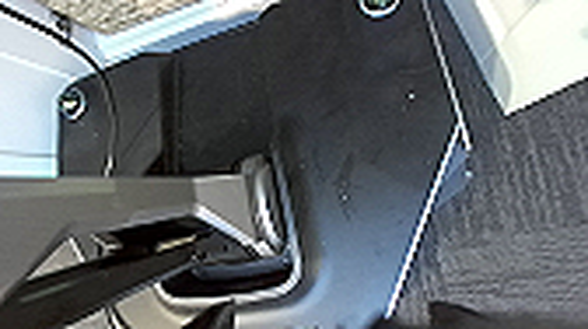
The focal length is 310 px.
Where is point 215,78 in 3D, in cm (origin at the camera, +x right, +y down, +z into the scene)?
(-12.5, -15.7, 54.2)

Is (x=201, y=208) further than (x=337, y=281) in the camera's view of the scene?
No

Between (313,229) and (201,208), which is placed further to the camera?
(313,229)

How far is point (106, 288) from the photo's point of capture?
7.31 inches

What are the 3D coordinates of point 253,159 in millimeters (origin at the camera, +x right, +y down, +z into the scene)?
(-40, -10, 385)

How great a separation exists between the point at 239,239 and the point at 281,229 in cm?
7.9

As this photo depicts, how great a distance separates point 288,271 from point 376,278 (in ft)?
0.398

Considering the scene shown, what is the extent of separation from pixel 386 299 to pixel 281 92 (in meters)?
0.315

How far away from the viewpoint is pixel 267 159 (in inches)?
16.29

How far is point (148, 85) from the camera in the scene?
1.753 ft

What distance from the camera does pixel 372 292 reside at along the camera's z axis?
14.94 inches

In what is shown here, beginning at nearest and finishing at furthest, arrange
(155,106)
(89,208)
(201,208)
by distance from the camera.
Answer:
(89,208)
(201,208)
(155,106)

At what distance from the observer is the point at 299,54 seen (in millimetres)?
461

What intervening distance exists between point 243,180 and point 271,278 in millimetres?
177

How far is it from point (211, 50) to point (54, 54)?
1.327 ft

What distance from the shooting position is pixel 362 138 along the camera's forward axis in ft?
1.358

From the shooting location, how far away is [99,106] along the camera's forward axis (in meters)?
0.556

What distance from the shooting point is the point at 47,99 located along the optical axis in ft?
2.120

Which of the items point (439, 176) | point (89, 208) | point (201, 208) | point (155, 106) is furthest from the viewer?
point (155, 106)

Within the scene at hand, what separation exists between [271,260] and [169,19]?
25.39 inches

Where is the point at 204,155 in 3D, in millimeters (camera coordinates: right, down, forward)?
(-135, -19, 507)

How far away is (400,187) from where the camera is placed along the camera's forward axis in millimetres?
390

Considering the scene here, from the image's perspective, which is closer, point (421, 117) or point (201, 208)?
point (201, 208)
